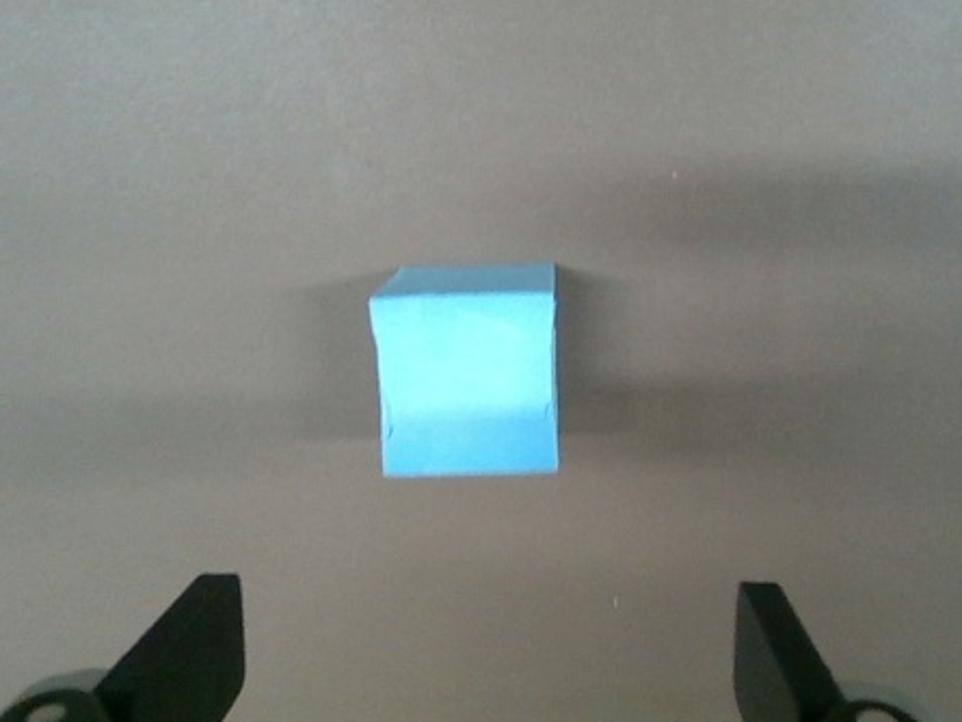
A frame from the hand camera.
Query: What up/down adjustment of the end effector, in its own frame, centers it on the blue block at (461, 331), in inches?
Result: It's 1.9 in up.
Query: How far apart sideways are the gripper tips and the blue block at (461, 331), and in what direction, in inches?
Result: Just about 0.6 in left.
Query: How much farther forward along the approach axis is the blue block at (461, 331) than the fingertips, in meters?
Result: Roughly 0.107 m ahead of the tips.
